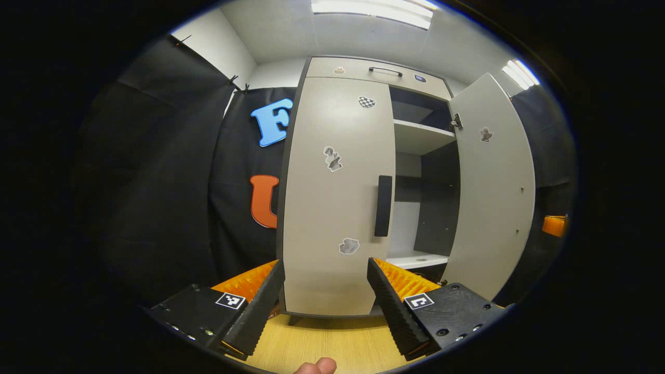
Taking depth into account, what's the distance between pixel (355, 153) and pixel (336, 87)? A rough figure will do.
23cm
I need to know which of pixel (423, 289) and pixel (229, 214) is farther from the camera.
Pixel (229, 214)
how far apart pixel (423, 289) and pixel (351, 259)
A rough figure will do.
28cm
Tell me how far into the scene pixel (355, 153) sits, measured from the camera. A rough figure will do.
35cm
